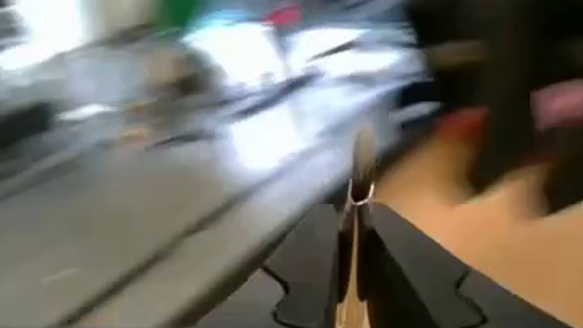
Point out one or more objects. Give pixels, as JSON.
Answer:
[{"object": "thin makeup brush", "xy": [350, 206]}, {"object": "metal band", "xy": [362, 172]}]

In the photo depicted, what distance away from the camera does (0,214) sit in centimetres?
248.3

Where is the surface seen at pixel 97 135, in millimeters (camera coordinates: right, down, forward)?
(-1151, -170, 3110)

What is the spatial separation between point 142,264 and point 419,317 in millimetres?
1957

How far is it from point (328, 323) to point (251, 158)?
8.073ft

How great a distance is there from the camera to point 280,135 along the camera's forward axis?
267.8 centimetres

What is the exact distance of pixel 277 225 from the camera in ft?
6.481

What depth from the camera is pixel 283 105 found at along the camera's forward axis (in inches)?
119.28

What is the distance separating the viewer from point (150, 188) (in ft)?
7.998

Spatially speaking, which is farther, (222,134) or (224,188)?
(222,134)

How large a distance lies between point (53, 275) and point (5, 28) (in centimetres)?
180.9

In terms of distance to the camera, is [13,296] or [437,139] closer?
[437,139]

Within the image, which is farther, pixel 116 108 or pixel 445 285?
pixel 116 108

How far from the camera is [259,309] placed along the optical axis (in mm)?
64

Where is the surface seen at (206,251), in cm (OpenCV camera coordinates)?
(-30.6, 31.5, 191.2)

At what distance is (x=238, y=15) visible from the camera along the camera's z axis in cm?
333.3

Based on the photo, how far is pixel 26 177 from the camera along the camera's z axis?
281.4 cm

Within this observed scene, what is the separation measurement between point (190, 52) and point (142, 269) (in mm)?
1150
